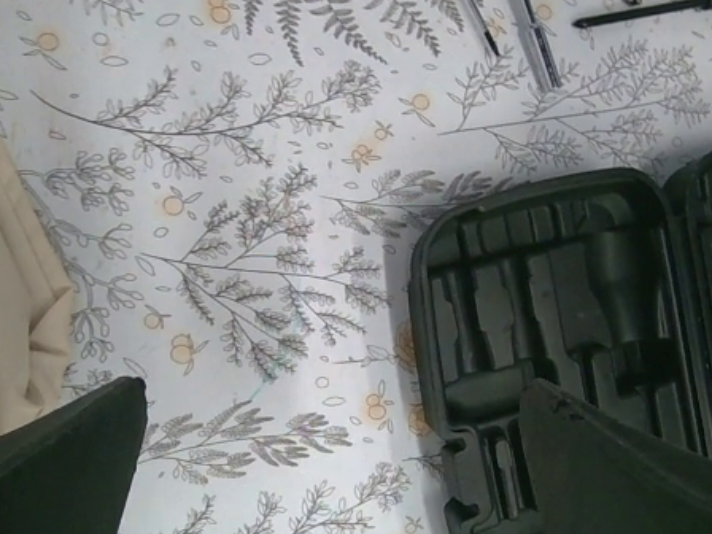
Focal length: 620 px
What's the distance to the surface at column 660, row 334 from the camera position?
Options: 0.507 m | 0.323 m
0.323 m
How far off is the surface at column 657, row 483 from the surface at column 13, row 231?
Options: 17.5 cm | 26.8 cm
26.8 cm
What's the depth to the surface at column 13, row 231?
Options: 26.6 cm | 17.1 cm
26.6 cm
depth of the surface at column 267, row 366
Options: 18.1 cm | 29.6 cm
29.6 cm
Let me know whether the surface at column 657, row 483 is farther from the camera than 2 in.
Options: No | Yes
Yes
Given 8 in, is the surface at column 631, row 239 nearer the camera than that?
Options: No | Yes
No
